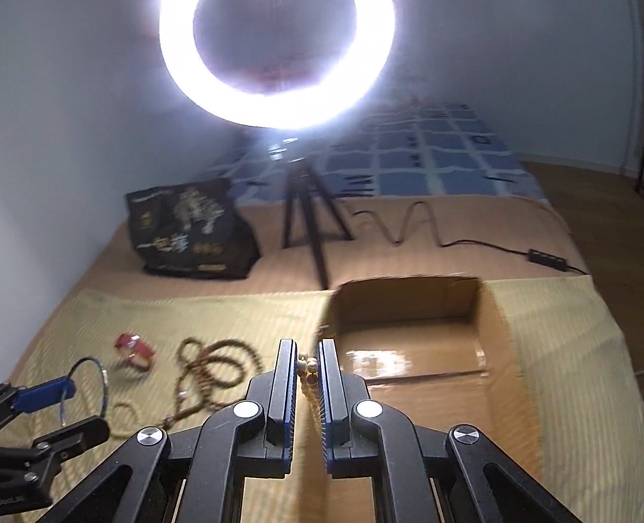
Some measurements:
the box at (414, 351) distance to camera (centimeters)	31
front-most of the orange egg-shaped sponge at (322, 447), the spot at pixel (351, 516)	no orange egg-shaped sponge in this image
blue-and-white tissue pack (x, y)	not in frame
